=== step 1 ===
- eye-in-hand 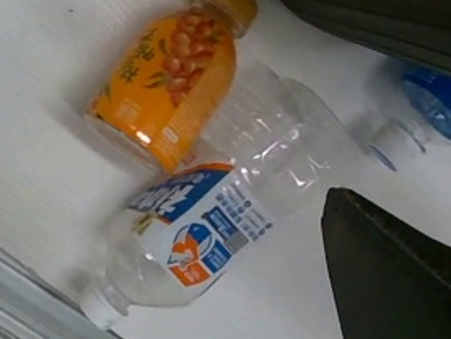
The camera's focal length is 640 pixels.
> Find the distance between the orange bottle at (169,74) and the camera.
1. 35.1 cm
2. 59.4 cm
1
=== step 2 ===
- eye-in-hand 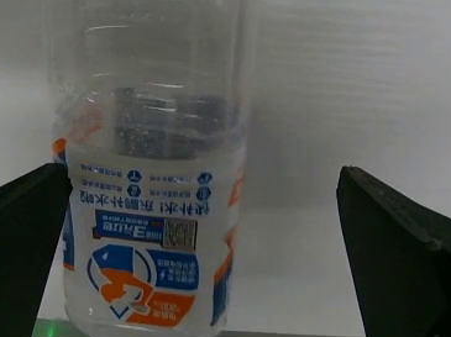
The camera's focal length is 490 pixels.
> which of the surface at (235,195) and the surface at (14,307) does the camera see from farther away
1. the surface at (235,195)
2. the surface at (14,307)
1
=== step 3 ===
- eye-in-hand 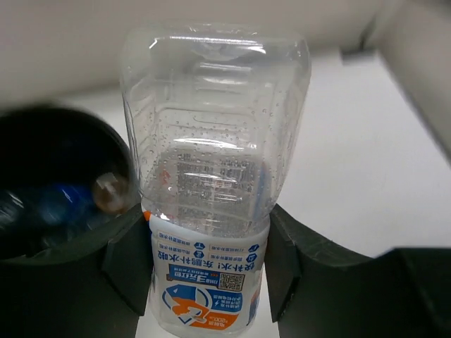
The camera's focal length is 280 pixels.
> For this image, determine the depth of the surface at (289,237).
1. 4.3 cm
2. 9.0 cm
2
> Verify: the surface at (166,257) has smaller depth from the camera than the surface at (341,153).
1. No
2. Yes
2
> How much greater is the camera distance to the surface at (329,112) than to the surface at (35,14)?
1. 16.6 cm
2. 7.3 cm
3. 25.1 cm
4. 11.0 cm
3
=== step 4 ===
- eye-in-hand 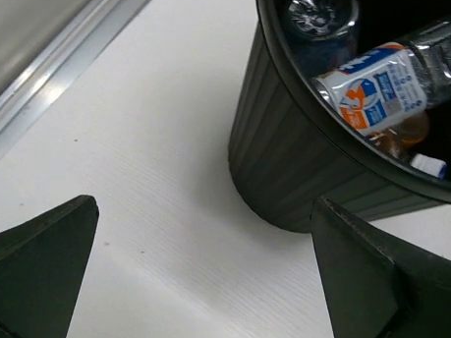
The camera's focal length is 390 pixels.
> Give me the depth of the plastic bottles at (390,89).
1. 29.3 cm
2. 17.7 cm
1
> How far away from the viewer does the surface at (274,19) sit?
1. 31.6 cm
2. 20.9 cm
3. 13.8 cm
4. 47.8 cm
2
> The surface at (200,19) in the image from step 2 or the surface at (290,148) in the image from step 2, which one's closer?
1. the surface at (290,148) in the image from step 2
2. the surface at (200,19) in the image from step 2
2
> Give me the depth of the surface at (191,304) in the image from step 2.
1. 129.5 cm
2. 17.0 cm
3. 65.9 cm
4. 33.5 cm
2
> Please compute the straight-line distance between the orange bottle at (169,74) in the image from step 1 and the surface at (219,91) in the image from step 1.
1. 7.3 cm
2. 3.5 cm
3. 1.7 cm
2
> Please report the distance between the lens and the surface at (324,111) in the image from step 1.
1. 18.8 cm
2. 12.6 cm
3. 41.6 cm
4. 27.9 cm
3
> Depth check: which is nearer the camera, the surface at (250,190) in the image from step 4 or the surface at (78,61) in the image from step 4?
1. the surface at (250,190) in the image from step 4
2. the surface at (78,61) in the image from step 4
1
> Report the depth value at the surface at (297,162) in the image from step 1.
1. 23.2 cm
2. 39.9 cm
2
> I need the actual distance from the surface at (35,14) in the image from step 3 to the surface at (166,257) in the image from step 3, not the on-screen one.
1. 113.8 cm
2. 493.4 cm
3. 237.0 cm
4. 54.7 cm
4
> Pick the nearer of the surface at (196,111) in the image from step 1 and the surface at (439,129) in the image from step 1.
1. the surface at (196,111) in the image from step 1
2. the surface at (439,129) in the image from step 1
1
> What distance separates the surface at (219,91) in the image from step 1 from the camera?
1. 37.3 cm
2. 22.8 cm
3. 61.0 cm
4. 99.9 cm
1
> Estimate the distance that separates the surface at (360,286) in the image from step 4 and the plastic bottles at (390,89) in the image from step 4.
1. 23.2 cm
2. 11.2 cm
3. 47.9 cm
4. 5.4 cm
1
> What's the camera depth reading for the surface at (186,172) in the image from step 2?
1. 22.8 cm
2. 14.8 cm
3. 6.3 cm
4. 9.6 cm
2
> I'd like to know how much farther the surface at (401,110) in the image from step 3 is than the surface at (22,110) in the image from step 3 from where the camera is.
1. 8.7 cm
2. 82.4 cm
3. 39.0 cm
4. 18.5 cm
3
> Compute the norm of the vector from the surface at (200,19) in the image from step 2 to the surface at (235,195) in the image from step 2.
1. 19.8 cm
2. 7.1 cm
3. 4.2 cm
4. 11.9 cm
2
